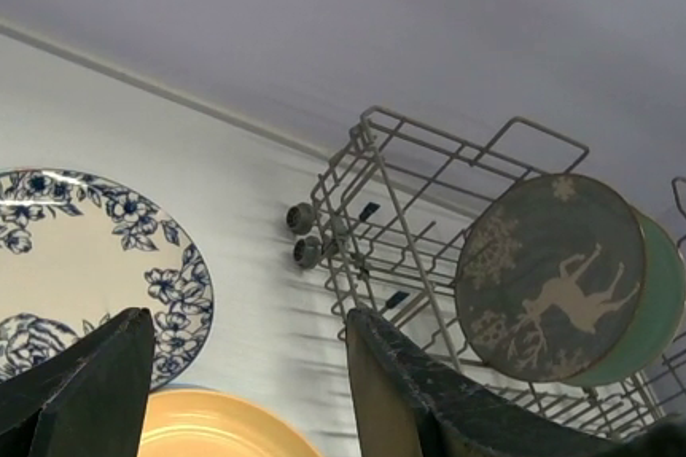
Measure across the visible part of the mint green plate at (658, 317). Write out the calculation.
Physical span ~ 15.1 cm
Edge pixels: (607, 382), (671, 241)
Apparent span = sqrt((671 - 607)**2 + (382 - 241)**2) = 155 px
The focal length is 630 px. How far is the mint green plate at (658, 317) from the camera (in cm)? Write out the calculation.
Depth = focal length * physical span / apparent span = 630 * 15.1 / 155 = 61.4 cm
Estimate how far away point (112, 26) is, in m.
0.693
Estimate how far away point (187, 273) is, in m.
0.510
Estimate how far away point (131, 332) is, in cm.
12.8
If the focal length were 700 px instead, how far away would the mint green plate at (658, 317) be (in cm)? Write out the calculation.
Depth = focal length * physical span / apparent span = 700 * 15.1 / 155 = 68.2 cm
